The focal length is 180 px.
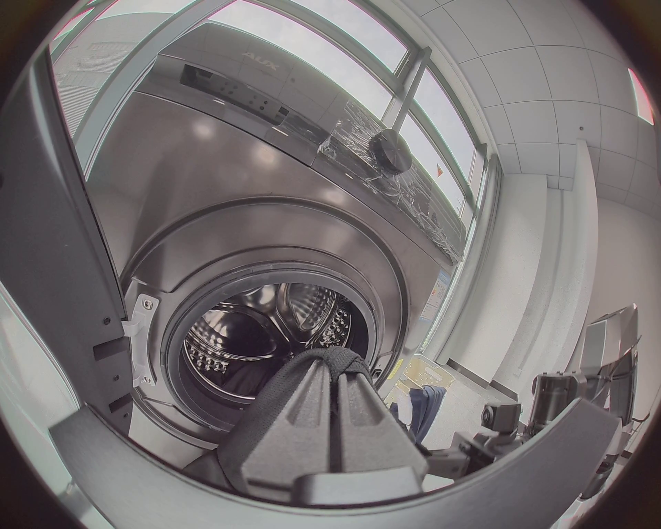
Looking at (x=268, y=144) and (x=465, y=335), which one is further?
(x=465, y=335)

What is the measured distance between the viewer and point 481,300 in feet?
5.558

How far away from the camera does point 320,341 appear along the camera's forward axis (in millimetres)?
583

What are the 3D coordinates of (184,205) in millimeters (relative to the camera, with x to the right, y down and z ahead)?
(-129, -53, 127)

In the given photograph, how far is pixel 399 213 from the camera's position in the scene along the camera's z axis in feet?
0.746

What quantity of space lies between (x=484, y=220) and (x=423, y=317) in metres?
2.265

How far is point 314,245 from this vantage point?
7.90 inches

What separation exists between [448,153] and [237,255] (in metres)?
2.009

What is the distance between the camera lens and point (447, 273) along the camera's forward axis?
13.41 inches

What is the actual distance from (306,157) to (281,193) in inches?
1.72

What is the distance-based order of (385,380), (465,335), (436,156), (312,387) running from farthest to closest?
(465,335)
(436,156)
(385,380)
(312,387)

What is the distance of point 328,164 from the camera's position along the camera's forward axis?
17.0 cm

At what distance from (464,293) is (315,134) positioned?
2201 mm

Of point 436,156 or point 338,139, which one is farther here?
point 436,156

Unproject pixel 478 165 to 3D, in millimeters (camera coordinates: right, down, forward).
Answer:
(1928, -1276, 1703)

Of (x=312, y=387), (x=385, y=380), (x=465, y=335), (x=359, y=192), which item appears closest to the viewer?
(x=312, y=387)

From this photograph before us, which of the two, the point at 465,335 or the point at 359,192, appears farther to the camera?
the point at 465,335

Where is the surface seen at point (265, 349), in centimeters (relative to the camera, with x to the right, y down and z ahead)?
(-20.5, 27.3, 52.1)

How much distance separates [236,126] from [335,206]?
0.415 feet

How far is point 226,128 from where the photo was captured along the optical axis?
12.1cm

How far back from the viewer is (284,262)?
0.186 meters

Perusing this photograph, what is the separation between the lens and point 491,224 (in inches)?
67.59

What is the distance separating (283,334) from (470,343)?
225.1cm
